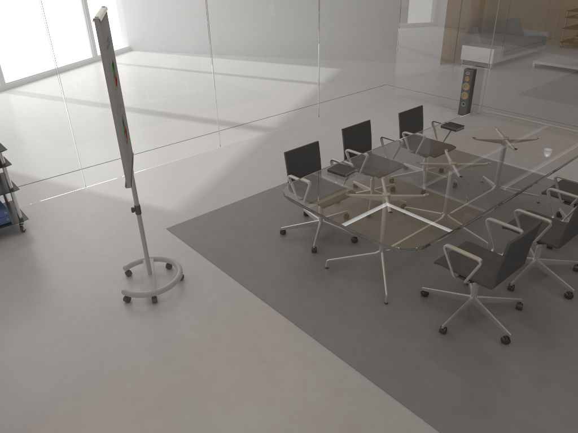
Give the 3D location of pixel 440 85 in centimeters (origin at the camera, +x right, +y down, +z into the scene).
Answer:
(248, -214, 820)

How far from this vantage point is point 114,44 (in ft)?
17.9

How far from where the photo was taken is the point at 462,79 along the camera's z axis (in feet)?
25.8

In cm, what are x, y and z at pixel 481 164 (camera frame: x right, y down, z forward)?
(166, -44, 431)

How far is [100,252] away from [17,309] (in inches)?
34.8

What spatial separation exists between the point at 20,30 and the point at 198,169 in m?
2.35

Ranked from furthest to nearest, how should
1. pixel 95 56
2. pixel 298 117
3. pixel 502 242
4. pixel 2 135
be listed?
pixel 298 117, pixel 95 56, pixel 2 135, pixel 502 242

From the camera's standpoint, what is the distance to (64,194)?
5674mm

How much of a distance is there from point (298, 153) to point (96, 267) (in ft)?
6.72

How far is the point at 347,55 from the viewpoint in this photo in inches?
310

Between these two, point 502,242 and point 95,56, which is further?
point 95,56

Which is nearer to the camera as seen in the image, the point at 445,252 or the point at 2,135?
the point at 445,252

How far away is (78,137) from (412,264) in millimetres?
3849

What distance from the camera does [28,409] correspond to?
303 cm

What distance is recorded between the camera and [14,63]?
16.0 ft

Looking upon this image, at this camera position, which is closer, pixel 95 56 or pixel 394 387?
pixel 394 387

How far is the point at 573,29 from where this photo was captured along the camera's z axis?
254 inches

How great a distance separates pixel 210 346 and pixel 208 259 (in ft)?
3.62

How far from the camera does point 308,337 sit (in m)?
3.52

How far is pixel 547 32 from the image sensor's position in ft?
22.0

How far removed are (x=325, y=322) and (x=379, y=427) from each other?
0.93 meters

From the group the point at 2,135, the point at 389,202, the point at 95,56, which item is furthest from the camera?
the point at 95,56

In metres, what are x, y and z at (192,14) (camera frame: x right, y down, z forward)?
(-1.14, -2.39, 5.93)
